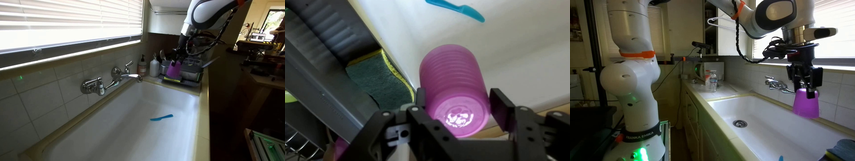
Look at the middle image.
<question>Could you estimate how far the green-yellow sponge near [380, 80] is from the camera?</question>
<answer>Around 30.7 cm.</answer>
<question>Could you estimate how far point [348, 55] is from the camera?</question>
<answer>Around 30.0 cm.</answer>
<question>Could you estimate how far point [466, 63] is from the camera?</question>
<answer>Around 17.2 cm.</answer>
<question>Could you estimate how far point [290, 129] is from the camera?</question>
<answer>Around 39.1 cm.</answer>
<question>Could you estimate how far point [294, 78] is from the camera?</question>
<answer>Around 21.1 cm.</answer>
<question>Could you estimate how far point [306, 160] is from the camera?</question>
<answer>Around 42.7 cm.</answer>
